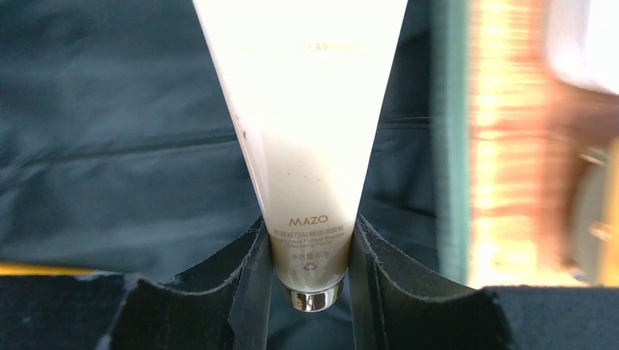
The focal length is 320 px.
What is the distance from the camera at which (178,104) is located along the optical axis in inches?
10.14

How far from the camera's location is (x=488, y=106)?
13.66 inches

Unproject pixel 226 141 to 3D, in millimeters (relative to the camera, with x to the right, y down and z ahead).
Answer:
(-77, -32, 276)

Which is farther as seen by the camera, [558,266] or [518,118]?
[558,266]

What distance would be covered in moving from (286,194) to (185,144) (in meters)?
0.205

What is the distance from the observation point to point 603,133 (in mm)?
396

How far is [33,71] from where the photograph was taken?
0.225 metres

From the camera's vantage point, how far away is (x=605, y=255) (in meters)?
0.330

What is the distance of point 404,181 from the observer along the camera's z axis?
10.32 inches

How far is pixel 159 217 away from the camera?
0.882 ft

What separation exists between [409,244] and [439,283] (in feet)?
0.642

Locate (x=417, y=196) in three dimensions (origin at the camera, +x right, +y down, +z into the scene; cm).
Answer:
(8.2, 1.5, 25.2)

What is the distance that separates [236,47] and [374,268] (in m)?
0.064

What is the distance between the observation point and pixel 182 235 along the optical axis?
274 millimetres

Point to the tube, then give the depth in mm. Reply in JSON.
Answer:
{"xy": [306, 131], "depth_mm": 81}

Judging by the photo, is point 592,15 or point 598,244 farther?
point 598,244

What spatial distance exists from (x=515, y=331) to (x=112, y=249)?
303 mm
